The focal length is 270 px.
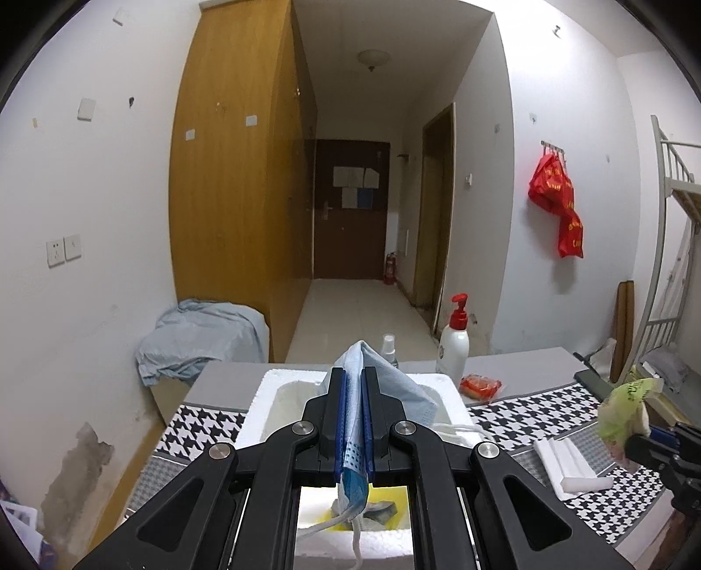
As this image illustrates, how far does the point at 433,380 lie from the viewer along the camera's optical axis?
245 millimetres

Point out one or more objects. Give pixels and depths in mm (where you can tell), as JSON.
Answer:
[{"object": "light blue face mask", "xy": [390, 386]}, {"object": "bunk bed", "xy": [675, 263]}, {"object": "open white foam box", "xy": [447, 386], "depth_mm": 235}, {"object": "white tissue pack", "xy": [570, 465]}]

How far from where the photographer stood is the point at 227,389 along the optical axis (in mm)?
453

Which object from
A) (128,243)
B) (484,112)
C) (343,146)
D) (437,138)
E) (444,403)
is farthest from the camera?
(343,146)

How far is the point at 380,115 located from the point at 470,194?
8.336ft

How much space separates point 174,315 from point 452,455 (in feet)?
5.048

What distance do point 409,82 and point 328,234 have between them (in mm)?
2375

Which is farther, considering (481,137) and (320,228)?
(320,228)

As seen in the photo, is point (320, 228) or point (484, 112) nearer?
point (484, 112)

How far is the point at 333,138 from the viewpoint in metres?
3.312

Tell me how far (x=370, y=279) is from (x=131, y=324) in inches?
134.57

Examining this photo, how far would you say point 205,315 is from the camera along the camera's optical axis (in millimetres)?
1263

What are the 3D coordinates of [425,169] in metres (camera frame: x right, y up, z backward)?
(0.767, 1.425, -2.504)

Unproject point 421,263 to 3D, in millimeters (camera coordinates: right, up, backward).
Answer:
(753, 453, -2852)

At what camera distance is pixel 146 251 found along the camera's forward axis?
1.032 metres

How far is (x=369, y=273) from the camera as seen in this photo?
13.197 feet

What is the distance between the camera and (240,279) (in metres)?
1.358

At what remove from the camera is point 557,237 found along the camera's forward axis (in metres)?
1.240
